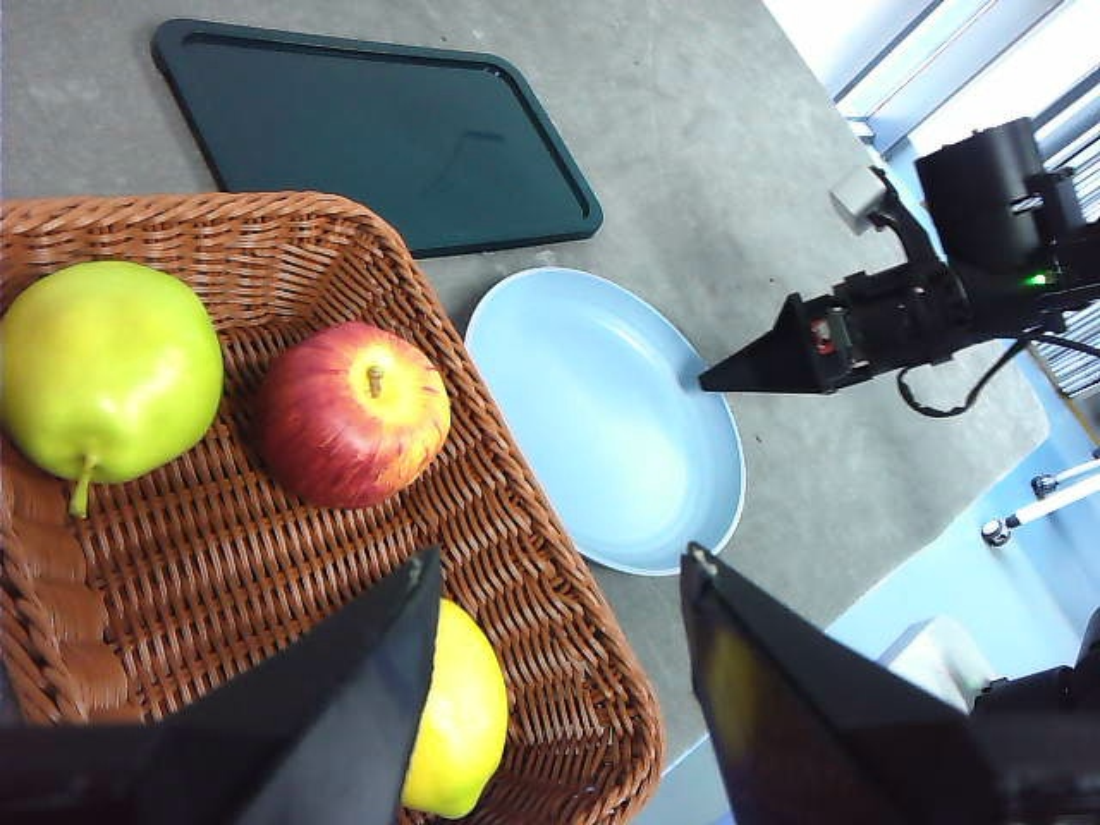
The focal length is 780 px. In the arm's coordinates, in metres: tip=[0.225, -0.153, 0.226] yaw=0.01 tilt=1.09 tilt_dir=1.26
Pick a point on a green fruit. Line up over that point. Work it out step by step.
Green fruit: pixel (109, 342)
Where the gripper would land: (250, 804)
Gap right in the image ≈ -0.091 m
Gap up in the image ≈ 0.111 m
Image right, in the arm's axes = (cos(yaw), sin(yaw)) = (cos(0.01), sin(0.01)) = (1.000, 0.010)
Image up, in the arm's axes = (-sin(yaw), cos(yaw)) = (-0.010, 1.000)
Move = gap right × image right + gap up × image up = -0.091 × (1.000, 0.010) + 0.111 × (-0.010, 1.000) = (-0.092, 0.110) m
New position = tip + move = (0.225, -0.153) + (-0.092, 0.110) = (0.133, -0.043) m
Length of the move = √((-0.092)² + 0.110²) = 0.143 m
Lined up already (within 0.02 m)? 0.143 ≥ 0.02, so no
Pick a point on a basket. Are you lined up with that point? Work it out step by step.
Basket: pixel (196, 566)
Where the gripper would land: (250, 804)
Gap right in the image ≈ -0.041 m
Gap up in the image ≈ 0.076 m
Image right, in the arm's axes = (cos(yaw), sin(yaw)) = (cos(0.01), sin(0.01)) = (1.000, 0.010)
Image up, in the arm's axes = (-sin(yaw), cos(yaw)) = (-0.010, 1.000)
Move = gap right × image right + gap up × image up = -0.041 × (1.000, 0.010) + 0.076 × (-0.010, 1.000) = (-0.042, 0.076) m
New position = tip + move = (0.225, -0.153) + (-0.042, 0.076) = (0.183, -0.077) m
Length of the move = √((-0.042)² + 0.076²) = 0.087 m
Lined up (within 0.02 m)? 0.087 ≥ 0.02, so no
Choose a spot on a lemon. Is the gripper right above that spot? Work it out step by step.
Lemon: pixel (464, 721)
Where the gripper would land: (250, 804)
Gap right in the image ≈ 0.053 m
Gap up in the image ≈ 0.020 m
Image right, in the arm's axes = (cos(yaw), sin(yaw)) = (cos(0.01), sin(0.01)) = (1.000, 0.010)
Image up, in the arm's axes = (-sin(yaw), cos(yaw)) = (-0.010, 1.000)
Move = gap right × image right + gap up × image up = 0.053 × (1.000, 0.010) + 0.020 × (-0.010, 1.000) = (0.053, 0.021) m
New position = tip + move = (0.225, -0.153) + (0.053, 0.021) = (0.278, -0.132) m
Length of the move = √(0.053² + 0.021²) = 0.057 m
Lined up (within 0.02 m)? 0.057 ≥ 0.02, so no
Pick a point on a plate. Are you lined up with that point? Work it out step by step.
Plate: pixel (631, 451)
Where the gripper would land: (250, 804)
Gap right in the image ≈ 0.182 m
Gap up in the image ≈ 0.214 m
Image right, in the arm's axes = (cos(yaw), sin(yaw)) = (cos(0.01), sin(0.01)) = (1.000, 0.010)
Image up, in the arm's axes = (-sin(yaw), cos(yaw)) = (-0.010, 1.000)
Move = gap right × image right + gap up × image up = 0.182 × (1.000, 0.010) + 0.214 × (-0.010, 1.000) = (0.180, 0.216) m
New position = tip + move = (0.225, -0.153) + (0.180, 0.216) = (0.405, 0.063) m
Length of the move = √(0.180² + 0.216²) = 0.281 m
Lined up (within 0.02 m)? 0.281 ≥ 0.02, so no
